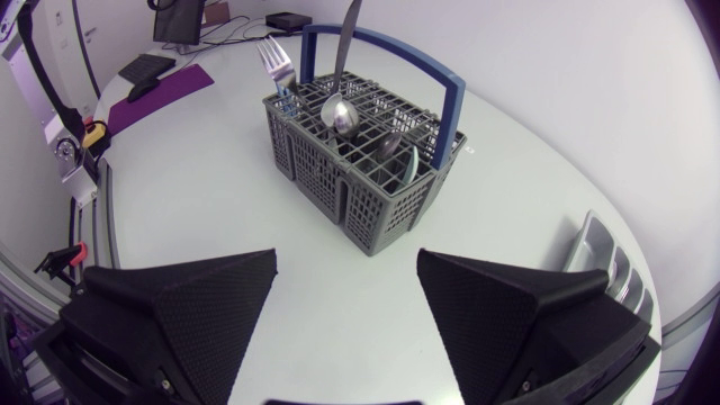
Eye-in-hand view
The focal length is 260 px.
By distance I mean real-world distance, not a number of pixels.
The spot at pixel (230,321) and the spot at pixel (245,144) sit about 40.6 cm from each other.
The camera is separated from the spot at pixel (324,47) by 77.8 cm.
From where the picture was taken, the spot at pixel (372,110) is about 29.4 cm away.
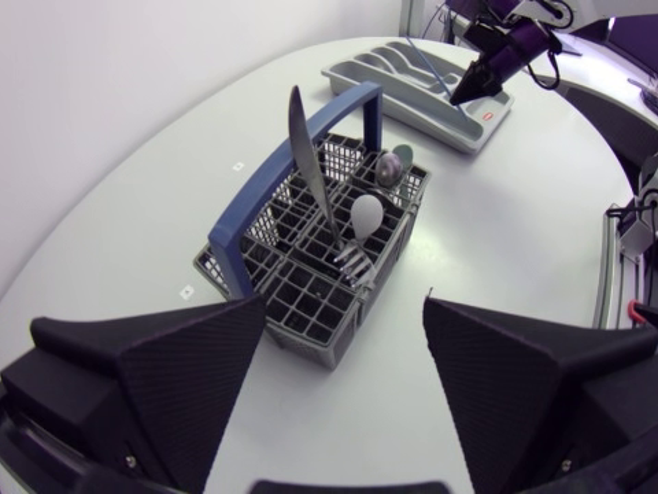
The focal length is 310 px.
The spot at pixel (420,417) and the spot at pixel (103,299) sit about 45.7 cm from each other.
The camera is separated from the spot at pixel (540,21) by 26.2 cm.
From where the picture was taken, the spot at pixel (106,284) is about 39.0 cm away.
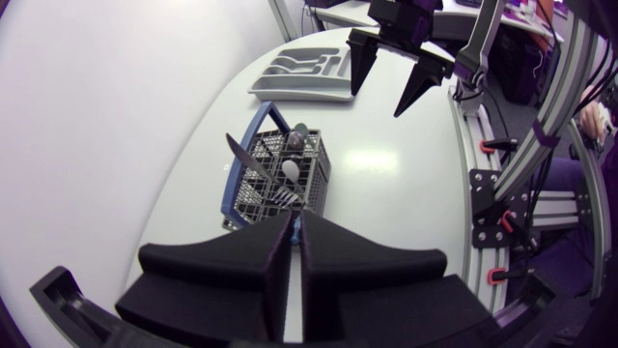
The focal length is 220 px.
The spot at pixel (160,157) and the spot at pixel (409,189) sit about 77.7 cm from each other.
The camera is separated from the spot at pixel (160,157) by 67.4 cm.
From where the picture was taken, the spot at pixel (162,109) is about 66.7 cm away.
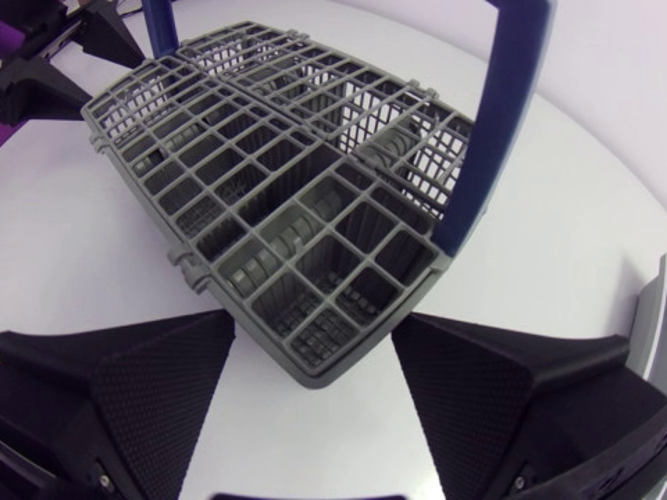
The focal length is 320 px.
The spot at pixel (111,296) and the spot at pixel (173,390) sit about 19.9 cm from each other.
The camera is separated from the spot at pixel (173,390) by 6.4 cm.
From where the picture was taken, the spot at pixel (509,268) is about 24.4 cm away.
